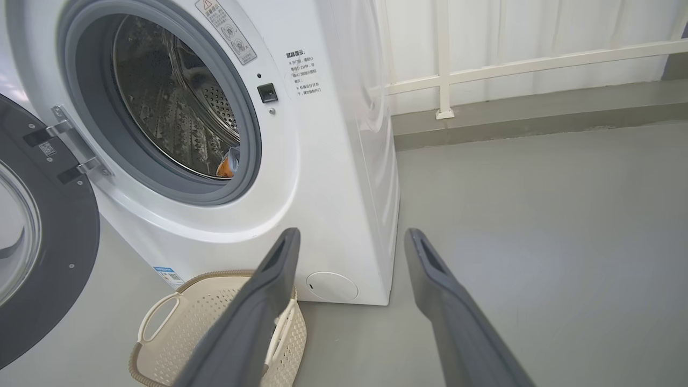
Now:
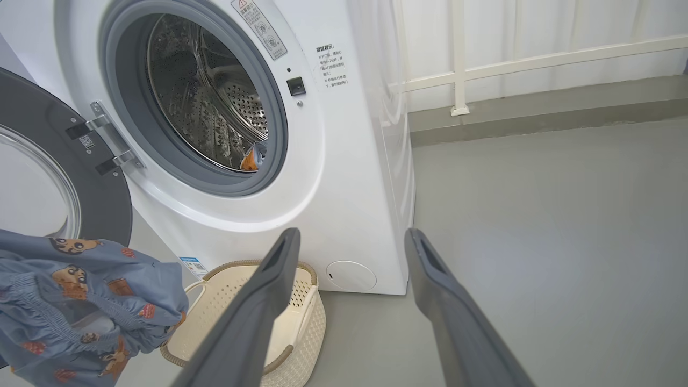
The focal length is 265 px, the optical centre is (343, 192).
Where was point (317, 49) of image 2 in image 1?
[287, 55]
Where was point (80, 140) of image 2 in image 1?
[40, 147]
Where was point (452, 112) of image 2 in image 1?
[437, 115]
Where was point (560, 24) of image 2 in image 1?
[543, 29]
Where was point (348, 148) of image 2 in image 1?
[324, 158]
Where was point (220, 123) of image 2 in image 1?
[197, 126]
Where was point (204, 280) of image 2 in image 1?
[178, 293]
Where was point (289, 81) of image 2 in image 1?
[260, 88]
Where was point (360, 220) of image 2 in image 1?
[339, 231]
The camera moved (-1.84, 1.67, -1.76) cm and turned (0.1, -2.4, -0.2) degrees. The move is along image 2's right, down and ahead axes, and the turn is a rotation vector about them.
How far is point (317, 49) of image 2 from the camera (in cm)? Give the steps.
Same point in image 1: (287, 55)
Lens distortion: small
Without the rotation = (287, 55) rotated by (-0.1, 2.4, 0.2) degrees = (299, 56)
Parallax in x = 299 - 317 = -18 px
Pixels from centre = 299 - 343 = -44 px
Depth = (focal length × move right - pixels from centre × move ahead) / parallax = (265 × (-1.84) - (-44) × (-1.76)) / (-18) = (-487.6 - 77.44) / (-18) = -565.04 / (-18) = 31.4 cm
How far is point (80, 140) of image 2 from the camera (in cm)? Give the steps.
Same point in image 1: (40, 147)
Lens distortion: too large to triangulate
Depth by eye ≈ 44.4 cm
